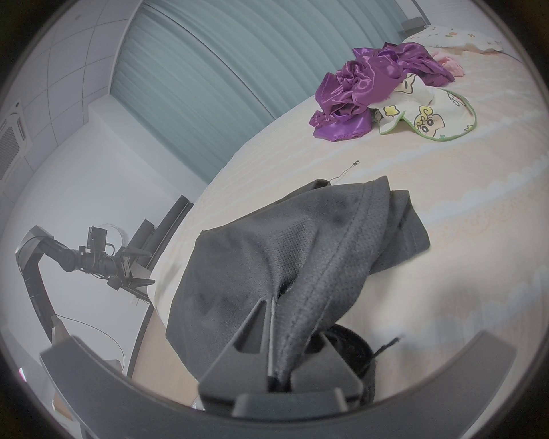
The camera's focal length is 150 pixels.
camera to the surface at x=181, y=103 distance pls
A: 1.35 meters
B: 2.81 meters

A

I need to know: is the surface at x=181, y=183 over 0.92 meters from the camera?
A: No
B: Yes

B

Does the surface at x=198, y=105 lie farther from the camera than the surface at x=372, y=177?
A: No
B: Yes

B

which of the surface at x=387, y=305 and the surface at x=270, y=109 does the camera see from farther away
A: the surface at x=270, y=109
B: the surface at x=387, y=305

A

How far away from the viewer does the surface at x=143, y=196 sit?
A: 8.13 meters
B: 1.84 meters
C: 0.88 meters
D: 3.87 meters

B

Measure how far the surface at x=387, y=305 and the surface at x=270, y=109 are from each other.
A: 3.60 meters
B: 7.49 meters
C: 1.73 meters

C

